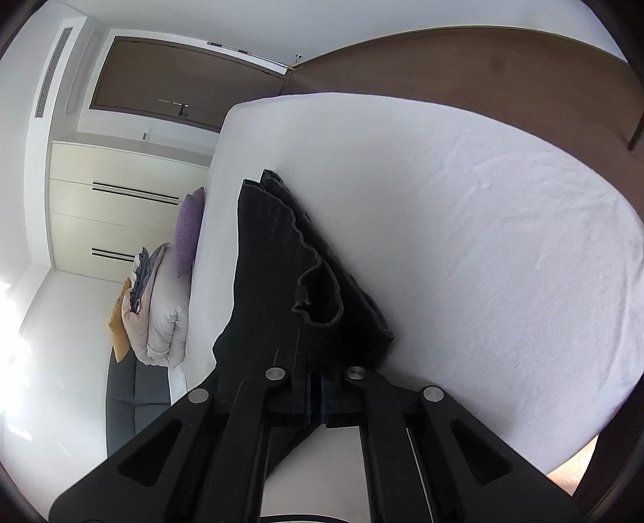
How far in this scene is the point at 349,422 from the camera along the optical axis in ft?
0.234

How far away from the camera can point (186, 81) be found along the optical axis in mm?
1860

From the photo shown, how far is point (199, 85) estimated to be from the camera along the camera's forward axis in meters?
1.953

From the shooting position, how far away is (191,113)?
6.955 feet
